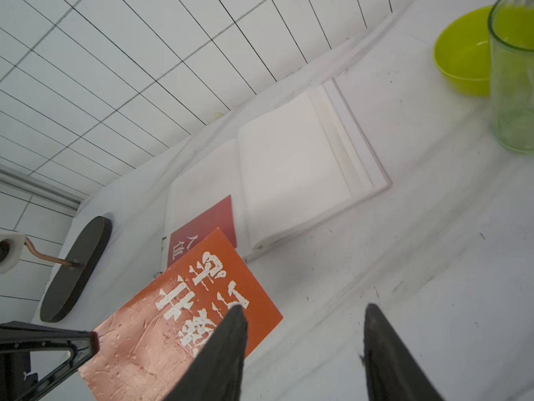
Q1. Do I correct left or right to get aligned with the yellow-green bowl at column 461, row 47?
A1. right

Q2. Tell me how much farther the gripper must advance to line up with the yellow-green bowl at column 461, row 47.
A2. about 31.8 cm

